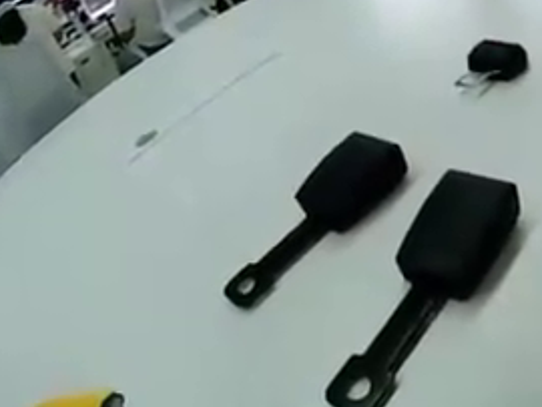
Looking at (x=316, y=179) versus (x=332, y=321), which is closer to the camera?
(x=332, y=321)

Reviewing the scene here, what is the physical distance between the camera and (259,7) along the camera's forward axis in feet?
3.273

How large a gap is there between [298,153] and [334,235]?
0.392 feet

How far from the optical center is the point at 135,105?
0.729 metres

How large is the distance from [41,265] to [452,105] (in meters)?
0.464

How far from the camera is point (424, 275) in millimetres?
209

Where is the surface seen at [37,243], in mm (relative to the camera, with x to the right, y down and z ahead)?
(-302, 51, 483)

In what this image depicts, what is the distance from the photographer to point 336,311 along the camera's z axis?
23.7 centimetres

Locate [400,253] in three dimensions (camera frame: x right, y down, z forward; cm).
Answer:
(7.0, 2.8, 22.4)

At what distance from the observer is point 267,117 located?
0.463 m

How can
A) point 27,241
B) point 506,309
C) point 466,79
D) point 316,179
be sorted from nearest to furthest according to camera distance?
1. point 506,309
2. point 316,179
3. point 466,79
4. point 27,241

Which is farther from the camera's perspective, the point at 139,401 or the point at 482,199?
the point at 139,401

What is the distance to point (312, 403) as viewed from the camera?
20.0 centimetres

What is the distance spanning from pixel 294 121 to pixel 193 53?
0.527m

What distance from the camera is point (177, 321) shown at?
28.4 cm

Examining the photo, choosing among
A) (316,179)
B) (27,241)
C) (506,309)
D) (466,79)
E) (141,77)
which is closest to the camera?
(506,309)

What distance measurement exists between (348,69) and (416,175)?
23.5cm

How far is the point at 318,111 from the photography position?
42.9 centimetres

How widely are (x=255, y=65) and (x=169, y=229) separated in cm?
34.6

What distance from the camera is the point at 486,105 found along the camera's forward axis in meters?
0.324

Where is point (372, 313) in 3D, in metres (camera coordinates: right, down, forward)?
(0.055, 0.062, 0.225)

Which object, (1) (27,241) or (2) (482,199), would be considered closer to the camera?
(2) (482,199)

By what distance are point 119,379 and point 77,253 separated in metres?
0.194
